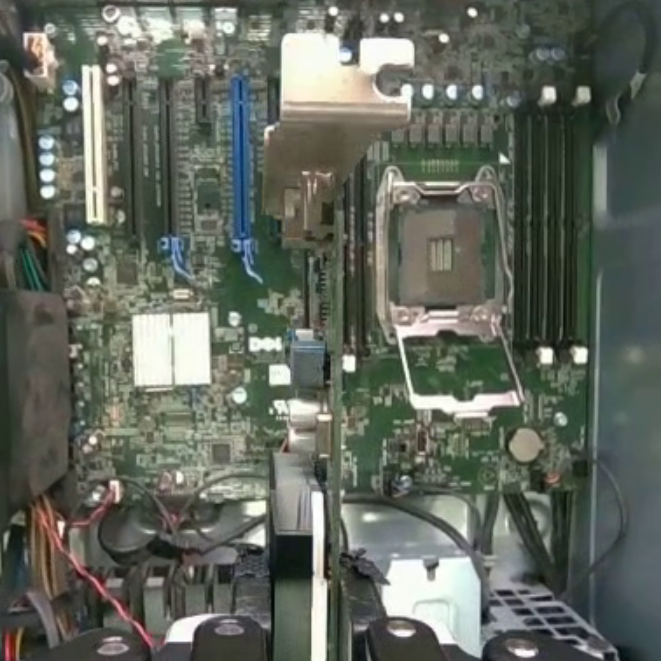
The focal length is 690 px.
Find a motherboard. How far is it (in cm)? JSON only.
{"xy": [207, 312], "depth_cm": 39.9}
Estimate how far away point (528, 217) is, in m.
0.40
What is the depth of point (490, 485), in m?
0.42
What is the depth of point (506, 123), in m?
0.40
